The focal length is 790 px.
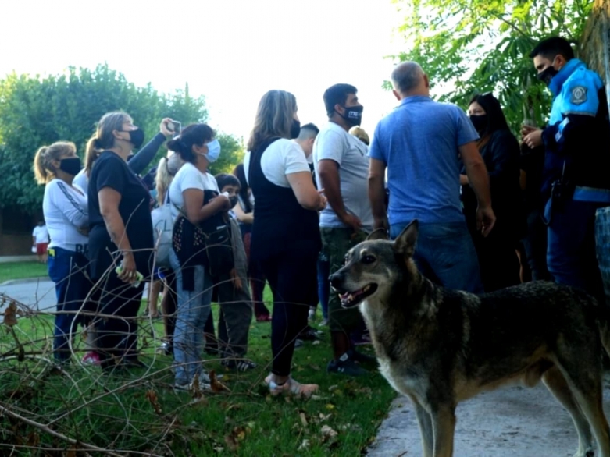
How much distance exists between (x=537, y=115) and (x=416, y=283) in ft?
23.7

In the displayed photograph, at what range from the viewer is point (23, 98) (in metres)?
44.7

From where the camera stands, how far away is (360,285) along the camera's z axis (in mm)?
4512

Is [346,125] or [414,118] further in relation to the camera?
[346,125]

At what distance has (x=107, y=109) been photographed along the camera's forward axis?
145 ft

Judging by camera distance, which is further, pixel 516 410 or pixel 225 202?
pixel 225 202

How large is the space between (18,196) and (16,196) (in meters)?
0.17

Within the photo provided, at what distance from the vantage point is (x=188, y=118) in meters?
53.1

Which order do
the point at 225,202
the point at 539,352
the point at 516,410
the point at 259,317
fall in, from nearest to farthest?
1. the point at 539,352
2. the point at 516,410
3. the point at 225,202
4. the point at 259,317

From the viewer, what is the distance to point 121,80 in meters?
45.4

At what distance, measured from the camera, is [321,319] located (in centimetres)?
1122

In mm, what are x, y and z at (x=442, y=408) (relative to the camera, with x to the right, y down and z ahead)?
(729, 955, 4209)

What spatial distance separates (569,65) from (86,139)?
39.8 m

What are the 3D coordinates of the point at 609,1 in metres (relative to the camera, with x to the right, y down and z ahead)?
(2.57, -1.92, 6.72)

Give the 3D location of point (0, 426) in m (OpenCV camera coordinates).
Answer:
(-1.61, 1.05, 4.16)

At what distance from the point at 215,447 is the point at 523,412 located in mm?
2177

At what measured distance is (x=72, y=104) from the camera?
143ft

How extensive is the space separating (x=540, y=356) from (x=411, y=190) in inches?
66.6

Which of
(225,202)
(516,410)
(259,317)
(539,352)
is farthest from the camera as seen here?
(259,317)

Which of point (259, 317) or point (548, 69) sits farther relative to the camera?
point (259, 317)

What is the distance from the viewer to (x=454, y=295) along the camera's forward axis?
4613 mm

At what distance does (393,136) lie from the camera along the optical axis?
5.88 m

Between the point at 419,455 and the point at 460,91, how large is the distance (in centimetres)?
872
